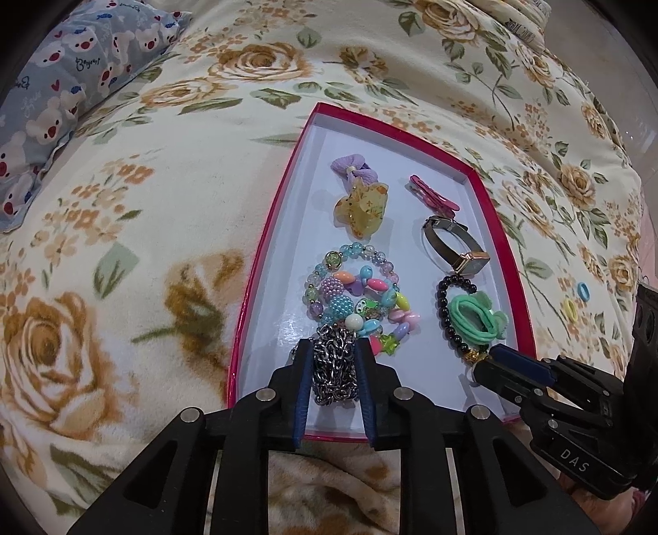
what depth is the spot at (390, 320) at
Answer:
15.4 cm
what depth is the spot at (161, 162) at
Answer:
18.8 cm
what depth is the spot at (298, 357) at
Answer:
10.3 cm
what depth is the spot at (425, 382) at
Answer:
14.5 cm
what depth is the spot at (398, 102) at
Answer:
38.0 cm
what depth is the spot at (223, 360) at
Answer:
12.6 cm
